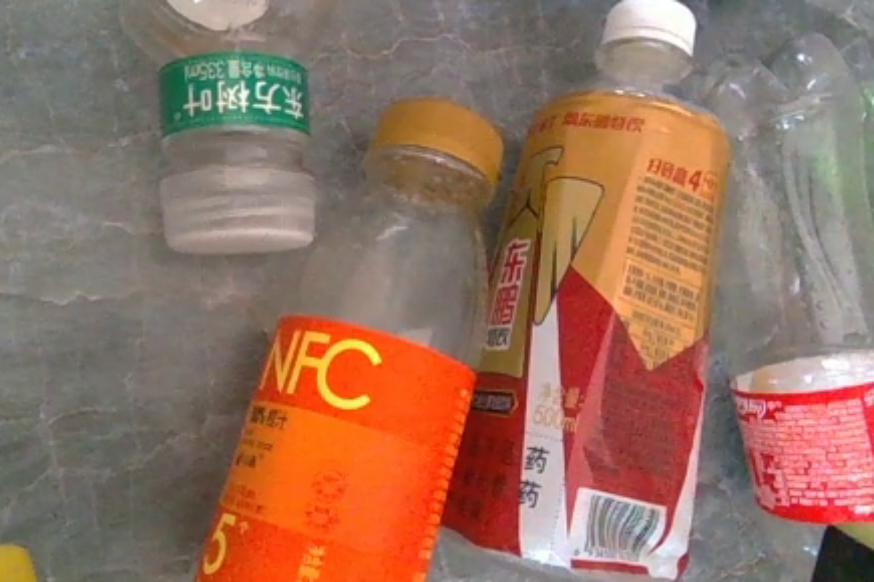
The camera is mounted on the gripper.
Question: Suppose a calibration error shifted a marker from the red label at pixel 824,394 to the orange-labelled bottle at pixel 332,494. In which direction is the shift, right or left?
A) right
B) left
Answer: B) left

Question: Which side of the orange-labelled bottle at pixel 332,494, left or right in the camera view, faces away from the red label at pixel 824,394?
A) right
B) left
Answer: B) left

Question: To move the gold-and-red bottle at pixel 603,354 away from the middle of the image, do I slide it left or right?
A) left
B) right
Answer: B) right

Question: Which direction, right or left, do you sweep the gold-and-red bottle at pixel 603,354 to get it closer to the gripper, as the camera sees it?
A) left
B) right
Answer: A) left

